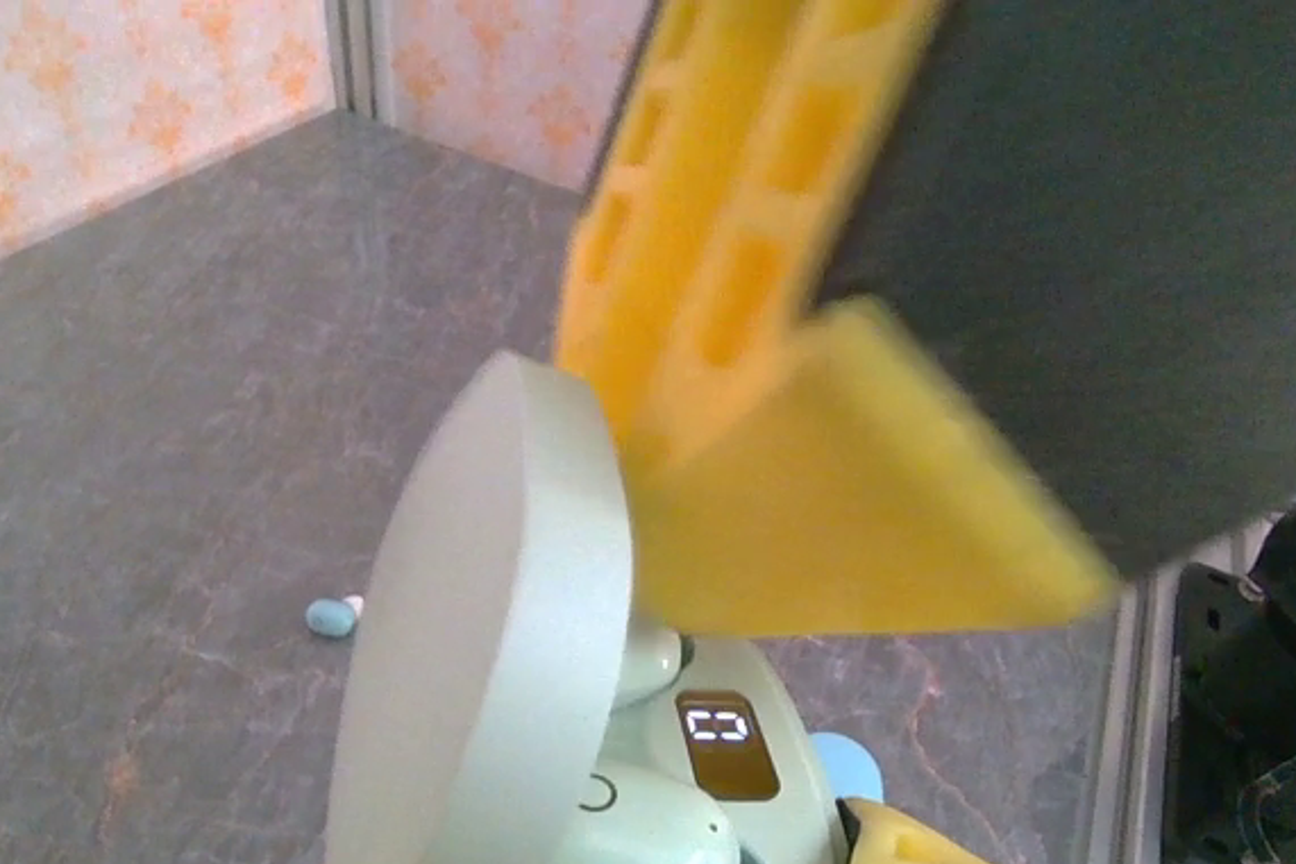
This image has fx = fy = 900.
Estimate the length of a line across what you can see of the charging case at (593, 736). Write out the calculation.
Physical size ~ 4.8 cm
Edges: (351, 673), (832, 799)
Size in the image = sqrt((832 - 351)**2 + (799 - 673)**2) = 497 px
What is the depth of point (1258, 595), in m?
0.486
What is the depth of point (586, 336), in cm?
9.6
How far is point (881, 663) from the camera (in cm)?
44.0
